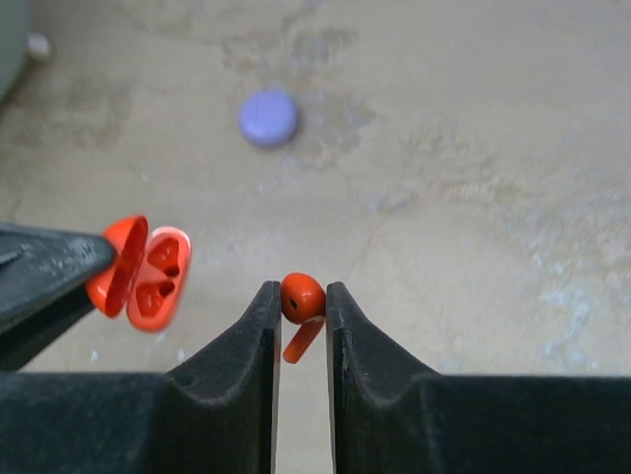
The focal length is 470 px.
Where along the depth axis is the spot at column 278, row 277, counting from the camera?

14.1in.

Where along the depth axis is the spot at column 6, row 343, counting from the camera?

7.7in.

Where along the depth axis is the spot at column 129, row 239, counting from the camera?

7.8in.

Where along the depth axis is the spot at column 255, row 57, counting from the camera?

16.9in.

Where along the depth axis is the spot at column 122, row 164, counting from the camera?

16.2in.

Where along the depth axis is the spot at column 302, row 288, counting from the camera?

5.6in.

